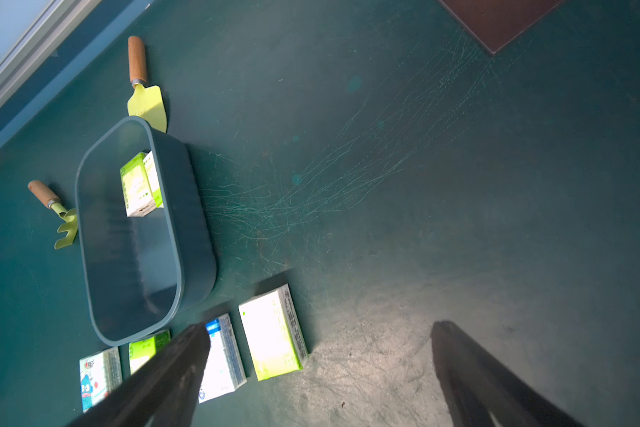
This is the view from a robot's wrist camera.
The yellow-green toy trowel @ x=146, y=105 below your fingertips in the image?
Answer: No
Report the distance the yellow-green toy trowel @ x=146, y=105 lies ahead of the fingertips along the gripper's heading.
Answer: Approximately 0.34 m
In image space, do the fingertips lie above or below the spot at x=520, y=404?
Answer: Above
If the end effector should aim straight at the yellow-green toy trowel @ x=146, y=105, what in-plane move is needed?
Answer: Left 0.27 m, up 0.05 m
